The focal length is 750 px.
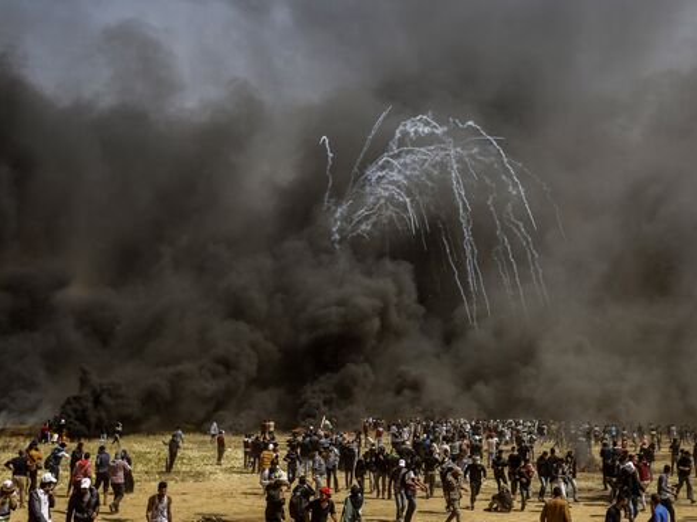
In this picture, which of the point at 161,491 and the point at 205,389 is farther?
the point at 205,389

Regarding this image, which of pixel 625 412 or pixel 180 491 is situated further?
pixel 625 412

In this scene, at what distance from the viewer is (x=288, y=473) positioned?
27.5 m

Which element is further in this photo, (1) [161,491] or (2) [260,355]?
(2) [260,355]

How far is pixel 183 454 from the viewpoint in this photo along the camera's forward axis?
38464mm

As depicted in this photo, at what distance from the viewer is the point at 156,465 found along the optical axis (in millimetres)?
32858

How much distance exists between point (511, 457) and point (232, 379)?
49.8 meters

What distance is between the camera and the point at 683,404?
227ft

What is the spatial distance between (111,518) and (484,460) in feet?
70.0

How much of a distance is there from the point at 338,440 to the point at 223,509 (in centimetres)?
745

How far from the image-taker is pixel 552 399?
69.8 meters

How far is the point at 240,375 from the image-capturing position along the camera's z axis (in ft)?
235

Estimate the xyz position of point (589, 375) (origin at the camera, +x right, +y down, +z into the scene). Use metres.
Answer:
(23.93, 11.37, 72.89)

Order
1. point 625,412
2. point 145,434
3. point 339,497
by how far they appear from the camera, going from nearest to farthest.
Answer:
1. point 339,497
2. point 145,434
3. point 625,412

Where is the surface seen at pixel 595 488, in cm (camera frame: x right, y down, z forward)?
(933, 862, 2773)

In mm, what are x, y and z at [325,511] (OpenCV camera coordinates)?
(-446, 4987, 14898)

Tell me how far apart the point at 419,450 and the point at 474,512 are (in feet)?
19.4

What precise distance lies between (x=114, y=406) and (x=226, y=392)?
13818mm

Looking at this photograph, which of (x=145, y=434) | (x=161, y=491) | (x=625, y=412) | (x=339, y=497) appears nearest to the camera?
(x=161, y=491)

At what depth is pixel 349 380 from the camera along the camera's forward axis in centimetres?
7091

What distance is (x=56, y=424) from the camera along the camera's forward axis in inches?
1968

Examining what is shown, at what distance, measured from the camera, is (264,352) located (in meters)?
77.4

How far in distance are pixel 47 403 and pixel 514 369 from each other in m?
47.2
